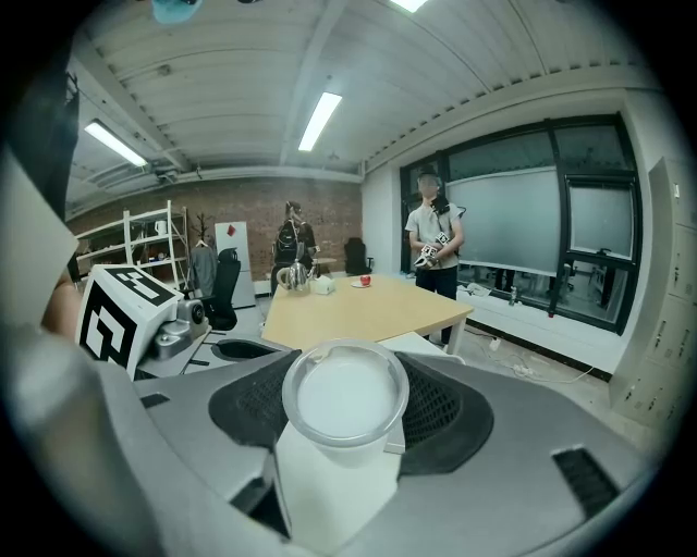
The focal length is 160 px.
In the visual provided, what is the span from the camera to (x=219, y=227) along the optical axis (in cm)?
215.9

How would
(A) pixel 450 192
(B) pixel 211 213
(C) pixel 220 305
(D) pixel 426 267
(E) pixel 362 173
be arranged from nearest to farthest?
(D) pixel 426 267, (C) pixel 220 305, (A) pixel 450 192, (B) pixel 211 213, (E) pixel 362 173

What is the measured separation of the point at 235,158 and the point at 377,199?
115.72 inches

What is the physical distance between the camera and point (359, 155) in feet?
9.528

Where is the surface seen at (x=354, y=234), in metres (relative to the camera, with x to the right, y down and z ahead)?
(0.133, -0.939, 3.847)

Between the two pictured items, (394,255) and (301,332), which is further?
(394,255)

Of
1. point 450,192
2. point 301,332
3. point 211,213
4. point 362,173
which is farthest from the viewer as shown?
point 362,173

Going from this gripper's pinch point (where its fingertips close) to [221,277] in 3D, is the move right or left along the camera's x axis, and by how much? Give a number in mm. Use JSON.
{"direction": "left", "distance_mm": 1306}

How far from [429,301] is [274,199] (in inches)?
130.13

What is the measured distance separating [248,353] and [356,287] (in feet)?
3.408

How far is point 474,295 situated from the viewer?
1837 mm

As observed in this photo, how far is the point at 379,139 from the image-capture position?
2333 mm

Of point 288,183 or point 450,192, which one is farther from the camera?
point 288,183

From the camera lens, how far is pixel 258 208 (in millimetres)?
2874

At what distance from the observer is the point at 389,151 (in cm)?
257.2

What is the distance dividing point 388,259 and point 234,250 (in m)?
2.590

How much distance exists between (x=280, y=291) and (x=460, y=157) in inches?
117.01

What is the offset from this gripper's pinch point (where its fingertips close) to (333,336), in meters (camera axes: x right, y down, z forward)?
(-0.047, 0.174, 0.464)

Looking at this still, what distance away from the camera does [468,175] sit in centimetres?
185.8

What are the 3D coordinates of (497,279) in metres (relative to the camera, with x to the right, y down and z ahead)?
(1.954, 0.069, 1.739)

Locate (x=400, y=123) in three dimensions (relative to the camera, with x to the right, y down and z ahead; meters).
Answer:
(0.753, -2.211, 1.856)

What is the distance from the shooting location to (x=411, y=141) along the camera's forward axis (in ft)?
6.905

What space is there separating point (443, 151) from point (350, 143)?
1583mm

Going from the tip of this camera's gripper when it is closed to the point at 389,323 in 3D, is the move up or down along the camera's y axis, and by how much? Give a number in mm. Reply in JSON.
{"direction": "down", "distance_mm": 151}

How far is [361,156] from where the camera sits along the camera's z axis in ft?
9.662

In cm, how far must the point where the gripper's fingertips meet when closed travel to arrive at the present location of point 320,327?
55.9

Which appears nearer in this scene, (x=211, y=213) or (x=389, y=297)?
(x=389, y=297)
